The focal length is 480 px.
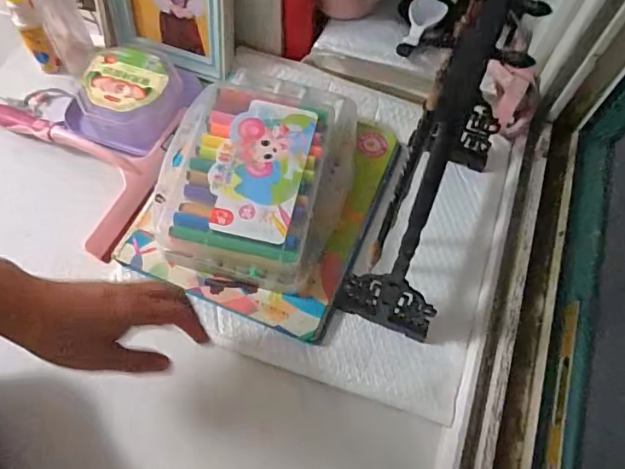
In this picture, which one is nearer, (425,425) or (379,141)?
(425,425)

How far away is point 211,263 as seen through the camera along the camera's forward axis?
0.482 metres

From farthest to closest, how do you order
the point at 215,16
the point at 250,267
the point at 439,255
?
the point at 215,16, the point at 439,255, the point at 250,267

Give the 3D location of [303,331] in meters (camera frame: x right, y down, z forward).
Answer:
(-0.008, 0.101, 0.487)

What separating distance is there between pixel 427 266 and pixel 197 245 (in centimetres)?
25.8

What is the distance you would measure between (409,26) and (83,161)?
0.432 metres

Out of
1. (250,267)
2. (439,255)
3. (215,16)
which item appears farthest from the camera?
(215,16)

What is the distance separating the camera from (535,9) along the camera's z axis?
2.022 feet

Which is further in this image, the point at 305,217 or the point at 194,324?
the point at 305,217

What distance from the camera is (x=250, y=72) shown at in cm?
61.9

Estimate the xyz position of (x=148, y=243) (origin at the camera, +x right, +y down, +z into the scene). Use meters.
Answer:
(-0.178, 0.011, 0.518)

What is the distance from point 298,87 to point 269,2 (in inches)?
4.13

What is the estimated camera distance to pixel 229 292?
0.499 meters

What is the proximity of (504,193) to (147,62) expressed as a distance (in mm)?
462

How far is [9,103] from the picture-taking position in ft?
2.031

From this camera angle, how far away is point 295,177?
493mm

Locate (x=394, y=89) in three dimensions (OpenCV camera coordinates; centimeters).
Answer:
(10.8, -18.9, 63.7)

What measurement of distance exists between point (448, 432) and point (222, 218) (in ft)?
1.006

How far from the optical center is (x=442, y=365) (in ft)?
1.574

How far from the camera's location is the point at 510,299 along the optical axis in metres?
0.492

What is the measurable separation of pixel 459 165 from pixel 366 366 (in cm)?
28.6

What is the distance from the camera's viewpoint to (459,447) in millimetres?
447
